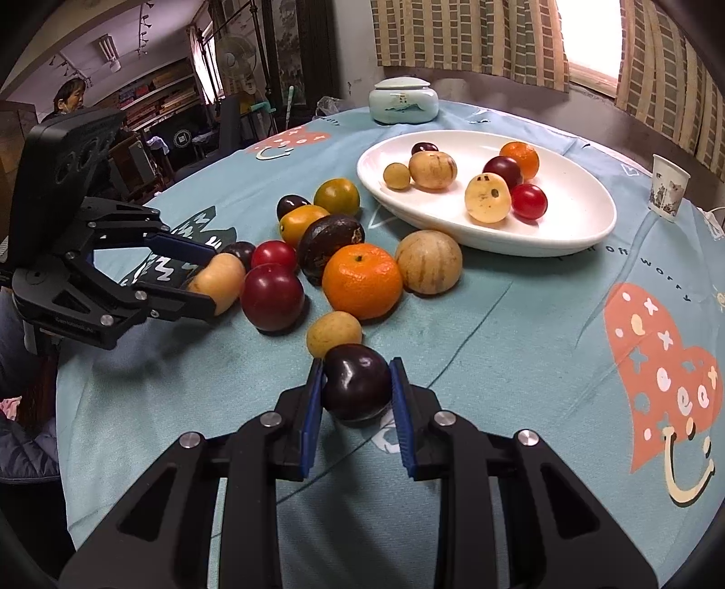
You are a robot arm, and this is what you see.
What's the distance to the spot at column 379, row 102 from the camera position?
42.3cm

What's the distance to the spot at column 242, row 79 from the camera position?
159.1cm

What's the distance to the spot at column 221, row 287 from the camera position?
15.9cm

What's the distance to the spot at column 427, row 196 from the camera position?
23.5cm

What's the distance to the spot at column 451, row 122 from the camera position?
41.6cm

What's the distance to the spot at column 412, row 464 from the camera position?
6.7cm

